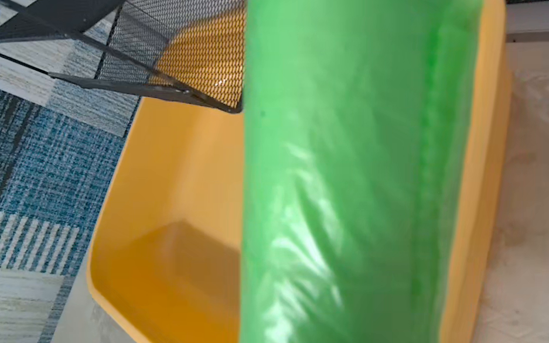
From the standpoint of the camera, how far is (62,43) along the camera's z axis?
0.60m

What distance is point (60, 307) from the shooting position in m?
0.66

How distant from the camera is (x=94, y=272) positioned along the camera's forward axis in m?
0.39

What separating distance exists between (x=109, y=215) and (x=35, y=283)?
308 mm

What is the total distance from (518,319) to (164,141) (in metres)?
0.36

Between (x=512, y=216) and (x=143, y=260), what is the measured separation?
0.35m

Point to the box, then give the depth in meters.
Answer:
[163, 270], 0.422 meters

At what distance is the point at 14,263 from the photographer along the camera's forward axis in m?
0.61

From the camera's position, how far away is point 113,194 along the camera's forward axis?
0.42 meters

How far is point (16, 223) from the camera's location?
606 millimetres

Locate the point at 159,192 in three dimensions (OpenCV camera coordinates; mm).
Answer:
(-119, 20, 445)

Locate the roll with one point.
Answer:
(351, 202)

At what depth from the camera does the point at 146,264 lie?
42.1cm

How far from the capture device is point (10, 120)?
1.902 feet

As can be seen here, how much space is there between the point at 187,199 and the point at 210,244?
0.232ft

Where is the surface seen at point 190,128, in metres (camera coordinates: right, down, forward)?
(-0.090, -0.046, 0.459)
